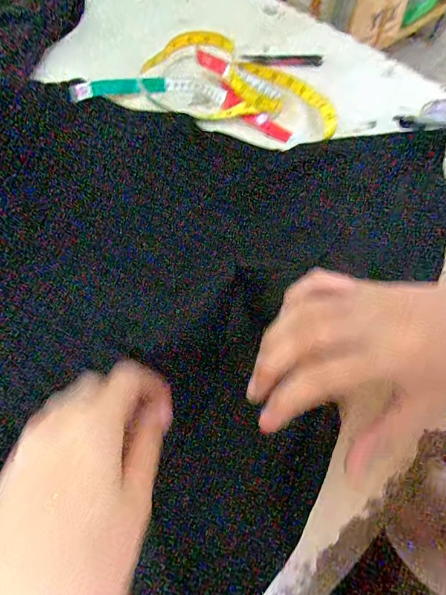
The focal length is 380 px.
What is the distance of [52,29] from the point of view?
25.06 inches

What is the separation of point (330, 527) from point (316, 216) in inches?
11.88

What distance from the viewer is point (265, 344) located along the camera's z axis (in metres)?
0.213

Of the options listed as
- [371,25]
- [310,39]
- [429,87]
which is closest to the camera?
[429,87]

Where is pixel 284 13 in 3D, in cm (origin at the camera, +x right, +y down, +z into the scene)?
(10.3, -47.2, 63.8)

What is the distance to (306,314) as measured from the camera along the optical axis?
0.671 ft

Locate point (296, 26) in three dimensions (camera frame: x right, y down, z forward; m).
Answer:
(0.122, -0.450, 0.640)

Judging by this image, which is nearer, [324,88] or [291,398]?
[291,398]

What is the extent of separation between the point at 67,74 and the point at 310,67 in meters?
0.417

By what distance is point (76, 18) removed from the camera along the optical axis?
640 mm

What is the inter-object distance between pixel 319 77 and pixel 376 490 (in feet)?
1.854

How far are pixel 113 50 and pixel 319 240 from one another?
0.536 metres

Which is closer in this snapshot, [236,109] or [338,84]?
[236,109]

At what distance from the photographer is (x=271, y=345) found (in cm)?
20.8

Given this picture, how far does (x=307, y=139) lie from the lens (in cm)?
47.4

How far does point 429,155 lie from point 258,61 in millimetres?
278

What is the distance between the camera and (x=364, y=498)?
28.1 cm

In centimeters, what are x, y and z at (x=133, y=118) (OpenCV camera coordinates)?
(-10.9, -21.9, 47.1)

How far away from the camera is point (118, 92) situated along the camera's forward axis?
499 mm

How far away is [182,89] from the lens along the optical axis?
518 millimetres

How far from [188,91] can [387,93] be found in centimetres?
29.9

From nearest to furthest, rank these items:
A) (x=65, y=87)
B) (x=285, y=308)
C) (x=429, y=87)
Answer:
(x=285, y=308) → (x=65, y=87) → (x=429, y=87)

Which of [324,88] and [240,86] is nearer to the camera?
[240,86]
